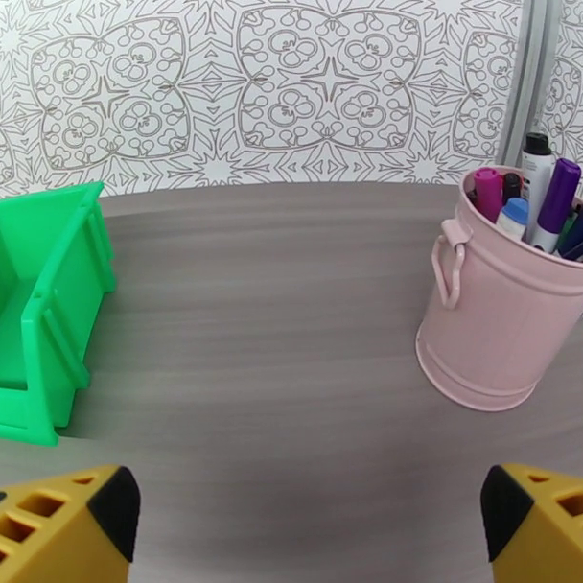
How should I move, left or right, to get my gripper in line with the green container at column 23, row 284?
I'm going with left.
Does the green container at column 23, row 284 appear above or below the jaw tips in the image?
The green container at column 23, row 284 appears above the jaw tips in the image.
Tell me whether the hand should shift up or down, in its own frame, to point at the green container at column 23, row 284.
You'd move down.
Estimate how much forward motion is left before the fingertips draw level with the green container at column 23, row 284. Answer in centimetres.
19.3 cm or so.
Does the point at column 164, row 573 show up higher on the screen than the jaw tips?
No.
